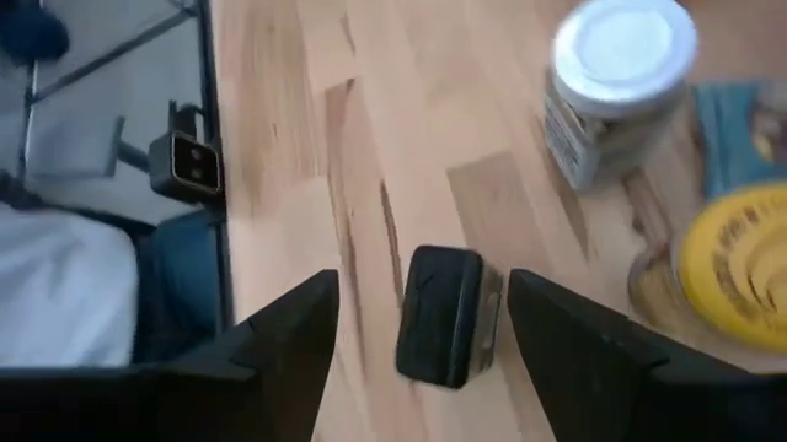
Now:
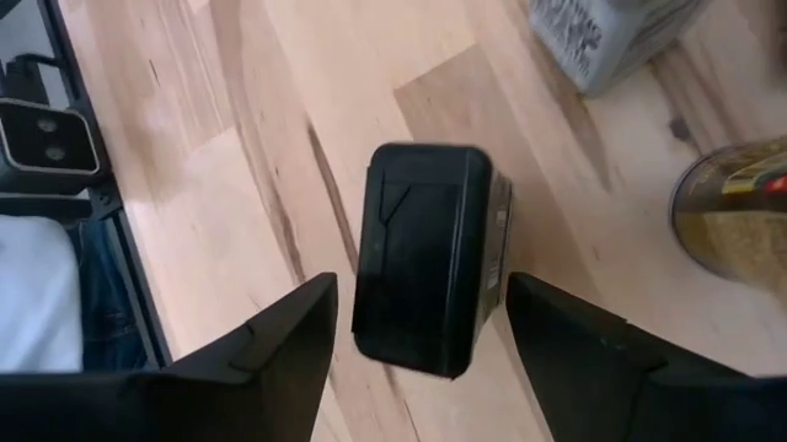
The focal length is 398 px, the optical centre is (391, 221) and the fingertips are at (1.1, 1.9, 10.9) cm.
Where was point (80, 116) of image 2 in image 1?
[215, 152]
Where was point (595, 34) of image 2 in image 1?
[576, 157]
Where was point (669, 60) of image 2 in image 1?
[634, 178]
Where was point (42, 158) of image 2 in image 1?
[189, 175]
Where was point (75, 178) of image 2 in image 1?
[203, 192]
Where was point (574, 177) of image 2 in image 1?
[565, 248]
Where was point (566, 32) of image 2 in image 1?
[563, 151]
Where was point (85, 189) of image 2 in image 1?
[200, 203]
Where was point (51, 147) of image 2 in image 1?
[195, 169]
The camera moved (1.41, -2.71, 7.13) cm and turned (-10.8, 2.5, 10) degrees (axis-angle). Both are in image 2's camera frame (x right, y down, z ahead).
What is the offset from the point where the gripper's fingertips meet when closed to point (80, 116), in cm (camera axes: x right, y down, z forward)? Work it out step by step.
In image 1: (215, 152)
Lens distortion: small
Corrected for the turn = (215, 152) rotated by (10.8, -2.5, -10) degrees = (168, 105)
Shift in x = 168 − 80 = 88 px
Pixels from centre = 168 − 391 = -223 px
Depth = (focal length × move right − pixels from centre × move ahead) ÷ shift = (398 × 1.41 − (-223) × 7.13) ÷ 88 = (561.18 − (-1589.99)) ÷ 88 = 2151.17 ÷ 88 = 24.4 cm
Right of the camera ≈ -19.3 cm
Down from the camera ≈ -6.6 cm
Offset = (right, down, depth) − fingertips = (-19.3, -6.6, 24.4) − (1.1, 1.9, 10.9) = (-20.4, -8.5, 13.5) cm
Would the fingertips close on that exact spot? no
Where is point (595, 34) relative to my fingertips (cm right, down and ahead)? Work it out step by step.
In image 1: (576, 157)
Lens distortion: small
Corrected for the turn = (576, 157) rotated by (10.8, -2.5, -10) degrees = (544, 47)
Shift in x = 544 − 595 = -51 px
Pixels from centre = 544 − 391 = 153 px
Depth = (focal length × move right − pixels from centre × move ahead) ÷ shift = (398 × 1.41 − 153 × 7.13) ÷ (-51) = (561.18 − 1090.89) ÷ (-51) = -529.71 ÷ (-51) = 10.4 cm
Right of the camera = (x − centre x) × depth ÷ focal length = (595 − 391) × 10.4 ÷ 398 = 5.3 cm
Down from the camera = (y − centre y) × depth ÷ focal length = (34 − 221) × 10.4 ÷ 398 = -4.9 cm
Offset = (right, down, depth) − fingertips = (5.3, -4.9, 10.4) − (1.1, 1.9, 10.9) = (4.2, -6.8, -0.5) cm
Would the fingertips close on that exact spot? no
